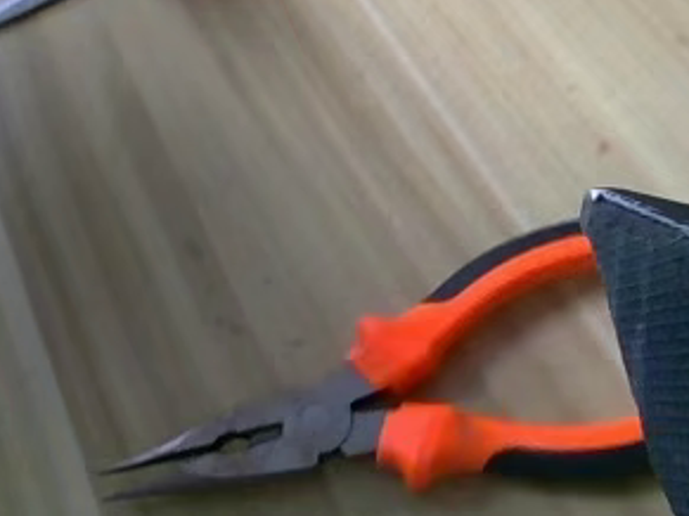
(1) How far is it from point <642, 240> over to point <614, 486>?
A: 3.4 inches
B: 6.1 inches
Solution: B
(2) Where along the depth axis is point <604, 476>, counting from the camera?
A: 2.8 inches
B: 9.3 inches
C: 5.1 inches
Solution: B
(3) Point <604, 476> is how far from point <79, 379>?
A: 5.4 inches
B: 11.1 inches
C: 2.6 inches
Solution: A
